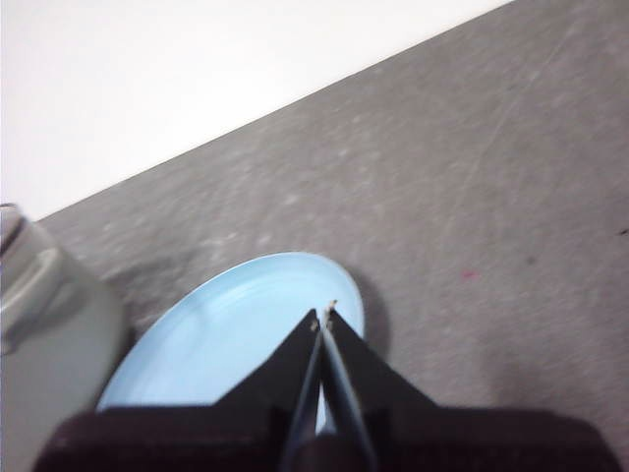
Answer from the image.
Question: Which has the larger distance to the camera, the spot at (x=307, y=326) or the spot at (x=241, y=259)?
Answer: The spot at (x=241, y=259).

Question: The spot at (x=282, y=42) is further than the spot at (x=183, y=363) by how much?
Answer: 37.5 centimeters.

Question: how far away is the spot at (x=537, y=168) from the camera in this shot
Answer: 33.4 centimeters.

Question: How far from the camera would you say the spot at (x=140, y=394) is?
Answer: 33.0 centimeters.

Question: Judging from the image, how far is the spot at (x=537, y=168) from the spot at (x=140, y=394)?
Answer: 34.1 centimeters.

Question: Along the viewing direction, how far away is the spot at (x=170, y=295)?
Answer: 44.5 centimeters.

